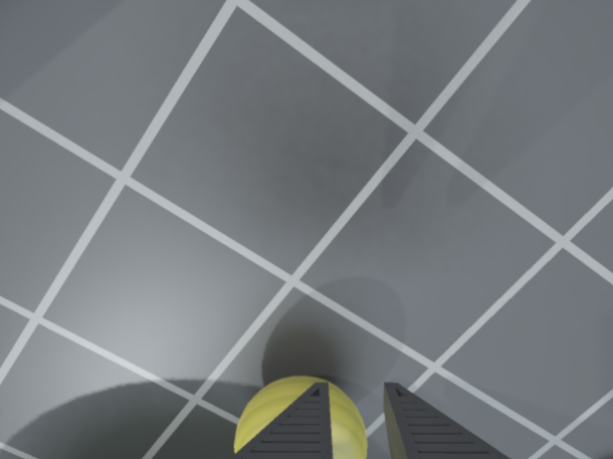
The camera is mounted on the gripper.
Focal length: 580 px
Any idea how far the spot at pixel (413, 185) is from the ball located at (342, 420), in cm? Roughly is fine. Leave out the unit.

7

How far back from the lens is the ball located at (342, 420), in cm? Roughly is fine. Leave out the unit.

16

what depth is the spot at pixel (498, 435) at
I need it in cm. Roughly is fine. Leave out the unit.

20

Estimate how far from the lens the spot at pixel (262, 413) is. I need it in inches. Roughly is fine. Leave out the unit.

6

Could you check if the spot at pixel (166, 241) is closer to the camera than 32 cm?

yes

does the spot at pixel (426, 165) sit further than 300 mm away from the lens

no

